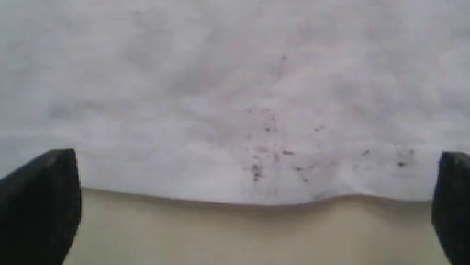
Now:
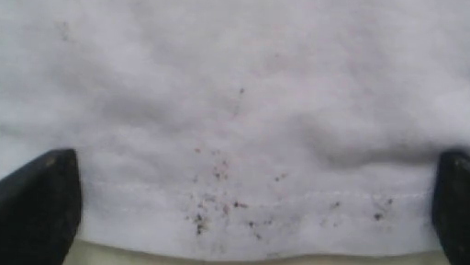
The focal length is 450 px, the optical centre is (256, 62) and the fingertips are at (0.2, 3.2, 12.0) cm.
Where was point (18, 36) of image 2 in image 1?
[101, 25]
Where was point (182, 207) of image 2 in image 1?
[239, 159]
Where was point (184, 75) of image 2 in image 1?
[235, 48]
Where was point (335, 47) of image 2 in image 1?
[355, 17]
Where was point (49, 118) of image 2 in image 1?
[127, 93]
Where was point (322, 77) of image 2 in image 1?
[348, 42]
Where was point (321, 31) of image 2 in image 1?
[345, 4]
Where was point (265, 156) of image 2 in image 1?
[306, 110]
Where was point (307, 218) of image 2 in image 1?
[342, 163]
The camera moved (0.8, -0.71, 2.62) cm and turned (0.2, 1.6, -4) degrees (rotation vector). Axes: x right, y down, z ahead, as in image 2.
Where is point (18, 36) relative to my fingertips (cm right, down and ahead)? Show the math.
Match in image 1: (101, 25)
Lens distortion: small
Corrected for the turn = (101, 25) rotated by (-0.2, -1.6, 4) degrees = (90, 15)
Shift in x = 90 - 18 = 72 px
Pixels from centre = 90 - 256 = -166 px
Depth = (focal length * move right - pixels from centre * move ahead) / shift = (450 * 0.8 - (-166) * 2.62) / 72 = (360 - (-434.92)) / 72 = 794.92 / 72 = 11.0 cm
Right of the camera = (x - centre x) * depth / focal length = (18 - 256) * 11.0 / 450 = -5.8 cm
Down from the camera = (y - centre y) * depth / focal length = (36 - 62) * 11.0 / 450 = -0.6 cm
From the fingertips = (right, down, depth) - fingertips = (-5.8, -0.6, 11.0) - (0.2, 3.2, 12.0) = (-6.0, -3.8, -1.0) cm
Would the fingertips close on that exact spot? no
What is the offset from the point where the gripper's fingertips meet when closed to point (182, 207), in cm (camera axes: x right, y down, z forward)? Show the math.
Match in image 1: (239, 159)
Lens distortion: small
Corrected for the turn = (239, 159) rotated by (-0.2, -1.6, 4) degrees = (220, 159)
Shift in y = 159 - 207 = -48 px
Pixels from centre = 159 - 62 = 97 px
Depth = (focal length * move down - pixels from centre * move ahead) / shift = (450 * (-0.71) - 97 * 2.62) / (-48) = (-319.5 - 254.14) / (-48) = -573.64 / (-48) = 12.0 cm
Right of the camera = (x - centre x) * depth / focal length = (182 - 256) * 12.0 / 450 = -2.0 cm
Down from the camera = (y - centre y) * depth / focal length = (207 - 62) * 12.0 / 450 = 3.9 cm
From the fingertips = (right, down, depth) - fingertips = (-2.0, 3.9, 12.0) - (0.2, 3.2, 12.0) = (-2.2, 0.7, 0.0) cm
Would the fingertips close on that exact spot? maybe
